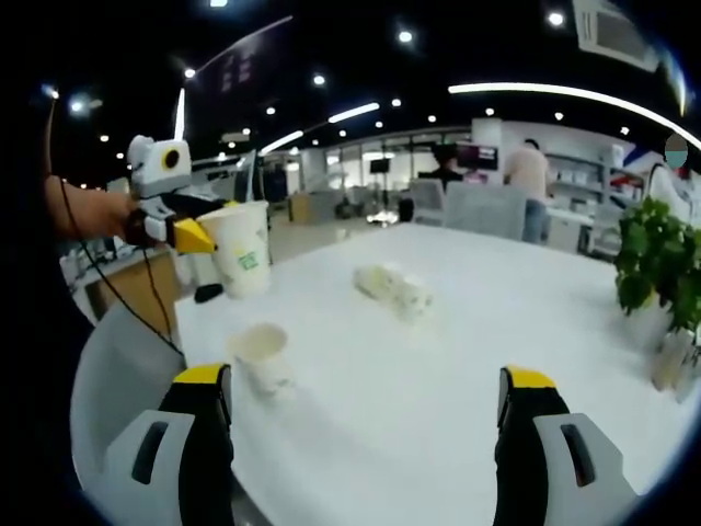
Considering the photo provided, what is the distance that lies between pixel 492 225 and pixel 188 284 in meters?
2.24

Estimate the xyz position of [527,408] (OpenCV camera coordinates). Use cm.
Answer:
(6.5, 5.6, 6.0)

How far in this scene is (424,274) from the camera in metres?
0.62

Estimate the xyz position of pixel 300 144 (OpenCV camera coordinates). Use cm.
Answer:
(-164.2, -328.7, 546.7)

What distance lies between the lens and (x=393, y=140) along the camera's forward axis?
5.48 m

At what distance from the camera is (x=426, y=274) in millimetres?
619

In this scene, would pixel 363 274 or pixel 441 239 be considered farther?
pixel 441 239

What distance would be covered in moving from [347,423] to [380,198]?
5.91 m

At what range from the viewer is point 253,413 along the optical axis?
229 mm

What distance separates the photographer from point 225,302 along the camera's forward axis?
0.51 metres

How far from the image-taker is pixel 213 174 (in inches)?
200.58

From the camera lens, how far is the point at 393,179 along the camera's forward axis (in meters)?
5.75

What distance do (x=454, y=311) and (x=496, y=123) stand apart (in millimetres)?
5279

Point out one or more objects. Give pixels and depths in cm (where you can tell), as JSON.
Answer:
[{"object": "standing cup", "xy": [264, 355]}, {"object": "potted plant", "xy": [656, 263]}, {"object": "crumpled white tissue", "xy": [394, 287], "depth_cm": 41.9}]

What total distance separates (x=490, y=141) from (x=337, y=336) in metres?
5.32

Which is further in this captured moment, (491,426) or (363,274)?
(363,274)

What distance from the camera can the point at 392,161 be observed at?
18.447ft

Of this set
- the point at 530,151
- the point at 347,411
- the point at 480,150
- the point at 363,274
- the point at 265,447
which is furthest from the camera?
the point at 480,150
